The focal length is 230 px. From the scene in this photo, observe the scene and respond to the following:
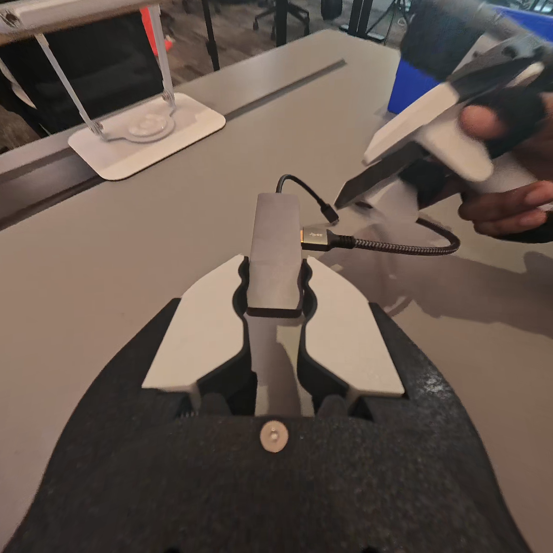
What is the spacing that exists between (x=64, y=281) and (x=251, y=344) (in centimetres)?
22.0

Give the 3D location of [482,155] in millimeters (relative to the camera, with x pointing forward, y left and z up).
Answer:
(134, -119, 70)

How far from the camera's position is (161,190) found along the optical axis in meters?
0.326

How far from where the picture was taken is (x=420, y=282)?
9.89 inches

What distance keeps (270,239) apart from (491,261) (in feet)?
0.892

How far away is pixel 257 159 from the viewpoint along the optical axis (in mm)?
358

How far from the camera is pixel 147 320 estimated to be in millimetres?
233

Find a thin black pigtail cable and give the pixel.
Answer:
(302, 187)

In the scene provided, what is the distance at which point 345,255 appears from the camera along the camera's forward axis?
0.884ft

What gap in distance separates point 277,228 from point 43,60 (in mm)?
1159

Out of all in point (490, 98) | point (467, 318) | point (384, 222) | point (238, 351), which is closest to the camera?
point (238, 351)

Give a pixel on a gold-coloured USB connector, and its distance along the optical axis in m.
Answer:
[314, 238], 0.156 m

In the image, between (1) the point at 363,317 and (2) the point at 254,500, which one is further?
(1) the point at 363,317

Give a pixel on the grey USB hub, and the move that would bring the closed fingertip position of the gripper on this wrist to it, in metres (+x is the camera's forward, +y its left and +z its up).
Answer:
(276, 239), offset (0.008, -0.001, 0.014)

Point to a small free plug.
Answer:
(330, 214)

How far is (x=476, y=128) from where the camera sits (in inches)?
5.11

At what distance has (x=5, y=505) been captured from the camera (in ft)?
0.543

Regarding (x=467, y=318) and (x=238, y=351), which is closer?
(x=238, y=351)

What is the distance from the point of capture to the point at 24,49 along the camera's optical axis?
0.703 metres

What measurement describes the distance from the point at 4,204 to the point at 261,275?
1.363 feet

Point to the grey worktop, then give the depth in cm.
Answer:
(119, 254), 27.3 cm

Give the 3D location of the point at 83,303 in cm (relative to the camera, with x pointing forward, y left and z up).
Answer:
(24.3, 20.2, -2.8)
